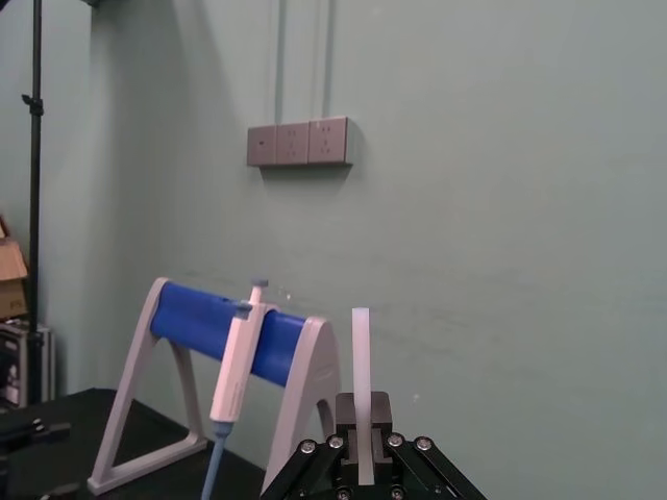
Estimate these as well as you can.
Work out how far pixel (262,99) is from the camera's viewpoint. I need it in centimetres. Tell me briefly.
The distance from the camera to pixel (262,99) is 94.0 centimetres.
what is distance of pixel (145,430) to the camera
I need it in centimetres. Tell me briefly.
The estimated depth of pixel (145,430) from the camera is 67.7 centimetres.
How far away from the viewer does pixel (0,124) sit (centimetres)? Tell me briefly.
Pixel (0,124) sits 173.4 centimetres from the camera.
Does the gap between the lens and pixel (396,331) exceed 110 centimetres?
no
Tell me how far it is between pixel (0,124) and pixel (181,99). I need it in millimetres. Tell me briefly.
Between pixel (0,124) and pixel (181,99), the distance is 1208 millimetres.
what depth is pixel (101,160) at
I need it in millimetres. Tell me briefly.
From where the picture was taken, pixel (101,160) is about 1328 millimetres away.
